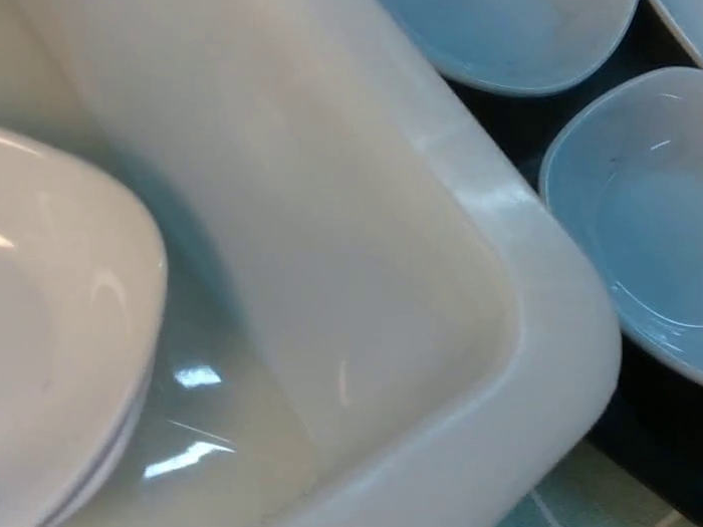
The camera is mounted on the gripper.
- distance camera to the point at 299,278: 10.2 inches
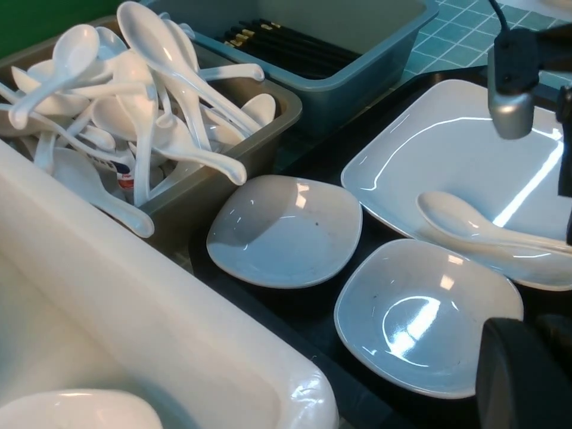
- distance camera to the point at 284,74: 21.1 inches
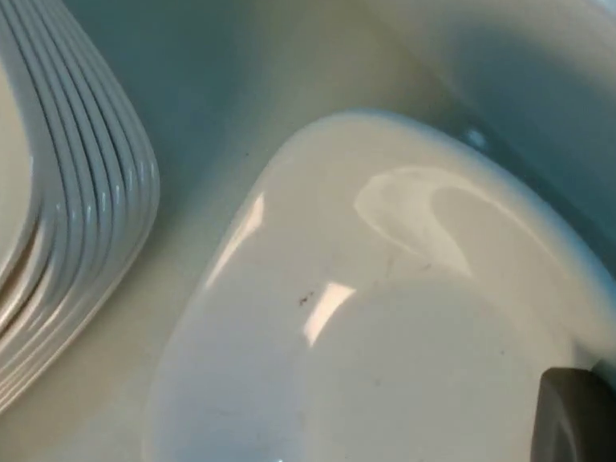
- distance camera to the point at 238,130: 12.0 inches
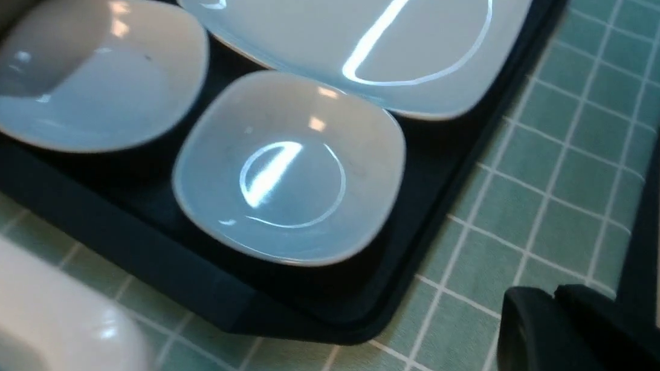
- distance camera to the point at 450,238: 13.6 inches
